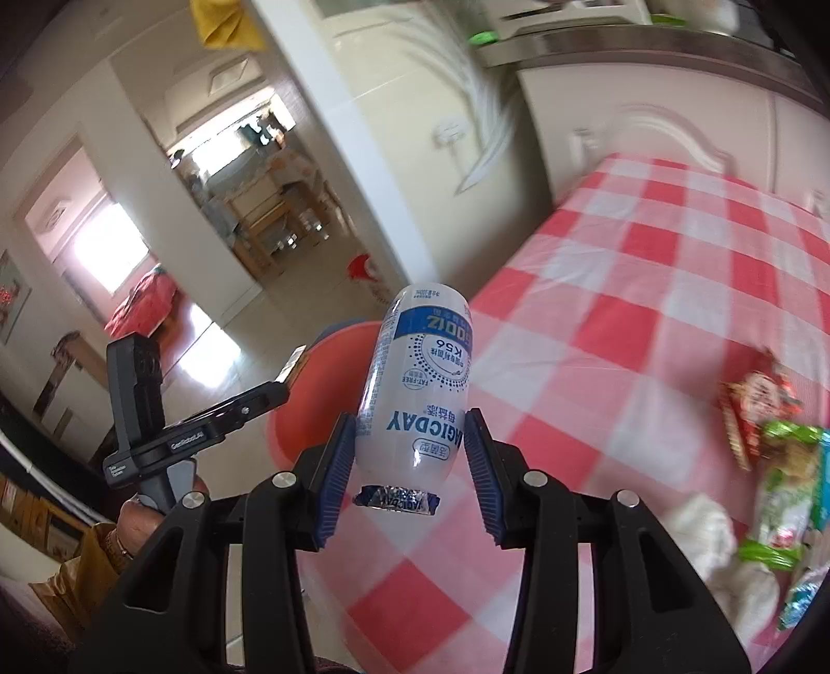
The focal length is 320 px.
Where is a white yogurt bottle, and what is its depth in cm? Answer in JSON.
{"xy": [413, 406], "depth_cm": 10.5}
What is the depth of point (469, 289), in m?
0.60
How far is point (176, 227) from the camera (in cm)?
160.2
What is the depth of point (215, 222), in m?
1.85
